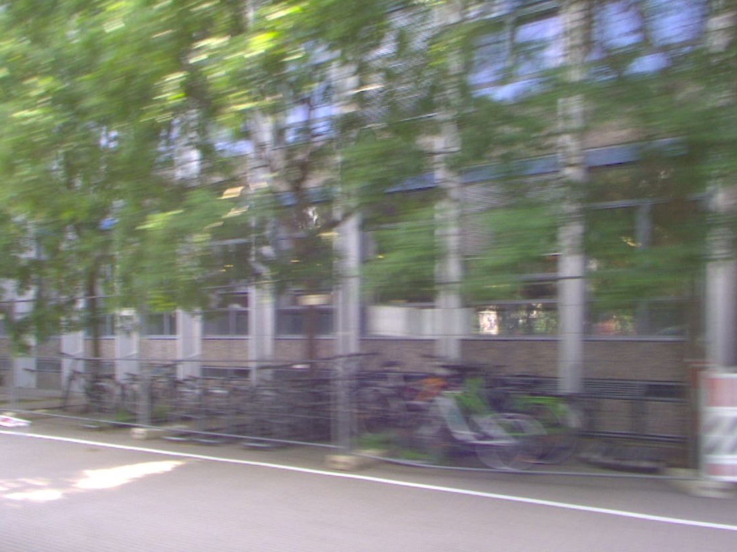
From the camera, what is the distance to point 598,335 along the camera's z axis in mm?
13575

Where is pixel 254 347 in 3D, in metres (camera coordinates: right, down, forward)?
(-3.02, 1.84, 17.16)

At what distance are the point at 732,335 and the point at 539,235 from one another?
947 centimetres

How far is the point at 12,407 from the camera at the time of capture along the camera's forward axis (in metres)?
12.4

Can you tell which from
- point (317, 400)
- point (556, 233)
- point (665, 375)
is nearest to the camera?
point (556, 233)

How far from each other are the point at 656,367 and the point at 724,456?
647cm

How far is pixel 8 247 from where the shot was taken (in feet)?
33.1

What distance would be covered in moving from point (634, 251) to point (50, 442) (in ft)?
24.4

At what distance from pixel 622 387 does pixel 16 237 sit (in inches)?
442

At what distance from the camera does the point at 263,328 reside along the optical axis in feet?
57.3

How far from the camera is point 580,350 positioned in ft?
44.8

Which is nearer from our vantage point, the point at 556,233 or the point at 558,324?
the point at 556,233

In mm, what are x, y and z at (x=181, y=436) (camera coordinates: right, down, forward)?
(-2632, 2167, 8959)

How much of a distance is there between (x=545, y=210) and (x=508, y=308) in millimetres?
1022

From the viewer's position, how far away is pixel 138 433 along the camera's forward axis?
28.9ft

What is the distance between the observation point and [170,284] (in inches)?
253

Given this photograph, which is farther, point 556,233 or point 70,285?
point 70,285

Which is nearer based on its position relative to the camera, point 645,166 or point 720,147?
point 720,147

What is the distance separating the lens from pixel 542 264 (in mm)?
5351

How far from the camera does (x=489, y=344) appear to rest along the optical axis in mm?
14611

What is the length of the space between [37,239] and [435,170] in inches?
298

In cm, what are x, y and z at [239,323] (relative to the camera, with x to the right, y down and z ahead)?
(-371, 131, 1857)

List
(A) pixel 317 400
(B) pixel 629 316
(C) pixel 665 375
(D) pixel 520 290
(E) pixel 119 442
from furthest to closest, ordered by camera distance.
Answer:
(C) pixel 665 375 → (A) pixel 317 400 → (E) pixel 119 442 → (B) pixel 629 316 → (D) pixel 520 290
